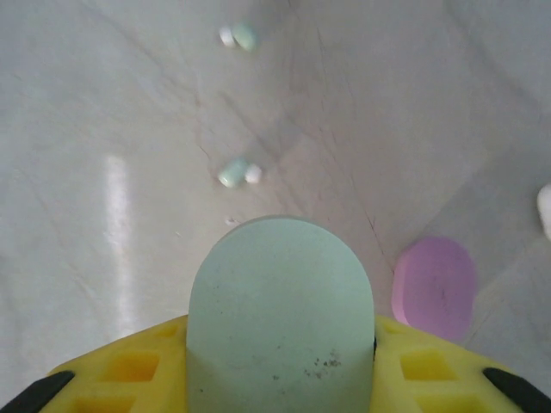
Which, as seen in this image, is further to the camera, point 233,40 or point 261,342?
point 233,40

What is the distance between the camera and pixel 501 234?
0.222 metres

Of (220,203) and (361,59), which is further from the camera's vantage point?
(361,59)

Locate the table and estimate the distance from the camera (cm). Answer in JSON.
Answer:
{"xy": [103, 103], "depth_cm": 23.9}

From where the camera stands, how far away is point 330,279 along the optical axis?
0.072m

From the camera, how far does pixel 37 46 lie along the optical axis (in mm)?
249

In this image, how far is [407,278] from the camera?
0.632 feet

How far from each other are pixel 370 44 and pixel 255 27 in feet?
0.288

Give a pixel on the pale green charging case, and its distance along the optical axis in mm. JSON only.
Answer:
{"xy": [280, 314], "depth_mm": 71}

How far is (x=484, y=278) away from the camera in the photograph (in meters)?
0.215

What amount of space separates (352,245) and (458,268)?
0.061 metres

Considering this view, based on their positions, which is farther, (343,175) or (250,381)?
(343,175)

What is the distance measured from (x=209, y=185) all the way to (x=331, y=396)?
17.5 centimetres

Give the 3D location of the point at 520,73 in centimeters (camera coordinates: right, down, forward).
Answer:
(18.5, -10.0, 24.8)

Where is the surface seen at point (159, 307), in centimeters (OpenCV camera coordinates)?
(-6.9, 6.2, 20.9)

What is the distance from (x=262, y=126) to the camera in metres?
0.237

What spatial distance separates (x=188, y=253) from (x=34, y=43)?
0.198 metres

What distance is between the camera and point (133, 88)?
0.795 ft

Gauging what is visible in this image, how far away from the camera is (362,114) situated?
0.240 m
